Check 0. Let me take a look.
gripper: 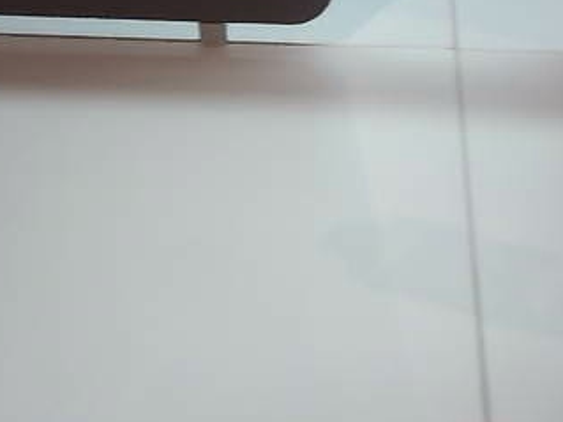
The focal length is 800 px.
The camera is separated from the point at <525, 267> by 41.6 centimeters.
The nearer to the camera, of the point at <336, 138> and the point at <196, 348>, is the point at <196, 348>.
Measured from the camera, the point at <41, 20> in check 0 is 71.6 centimeters away.
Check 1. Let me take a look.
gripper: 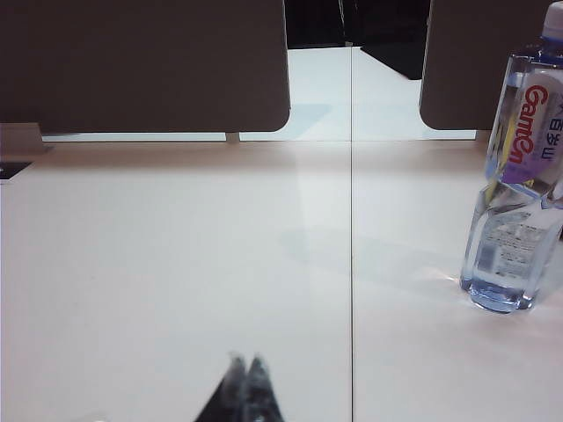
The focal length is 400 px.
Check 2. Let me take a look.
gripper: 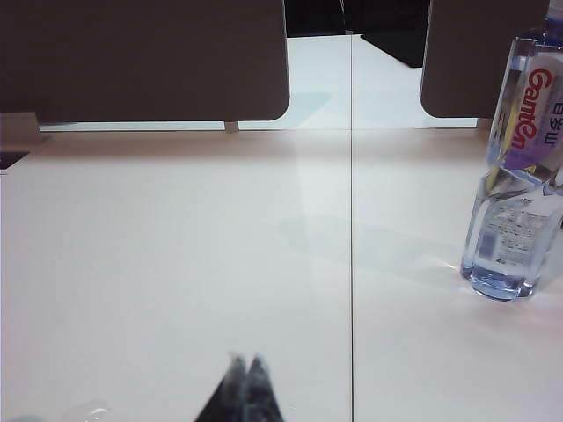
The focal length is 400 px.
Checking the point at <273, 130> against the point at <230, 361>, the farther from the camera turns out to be the point at <273, 130>.
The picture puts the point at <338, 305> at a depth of 34.4 centimeters.
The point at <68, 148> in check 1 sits 70.9 centimeters from the camera.
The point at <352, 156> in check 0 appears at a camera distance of 51.6 centimeters.
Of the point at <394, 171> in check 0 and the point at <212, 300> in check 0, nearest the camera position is the point at <212, 300> in check 0.
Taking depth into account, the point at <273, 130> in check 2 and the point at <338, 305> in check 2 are 39.7 centimeters apart.
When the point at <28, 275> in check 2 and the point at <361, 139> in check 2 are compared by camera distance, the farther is the point at <361, 139> in check 2.
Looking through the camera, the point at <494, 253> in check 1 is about 32.4 centimeters away.
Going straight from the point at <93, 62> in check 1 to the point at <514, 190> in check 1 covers 59.6 centimeters.
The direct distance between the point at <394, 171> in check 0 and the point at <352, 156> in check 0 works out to 3.3 centimeters.
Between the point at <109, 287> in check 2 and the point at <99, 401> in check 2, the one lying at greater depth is the point at <109, 287> in check 2.
